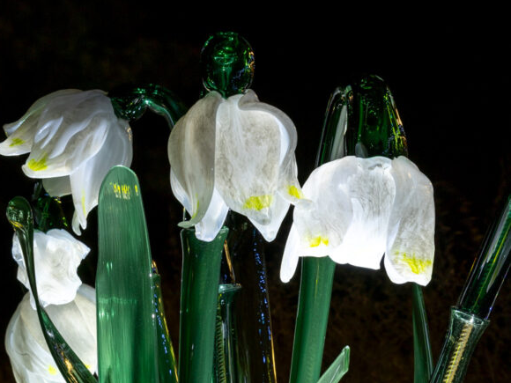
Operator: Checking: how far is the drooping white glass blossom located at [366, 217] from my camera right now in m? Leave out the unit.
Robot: 1.71
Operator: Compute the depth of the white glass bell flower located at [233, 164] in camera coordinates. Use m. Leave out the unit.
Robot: 1.68
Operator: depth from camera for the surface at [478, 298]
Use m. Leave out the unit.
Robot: 1.85
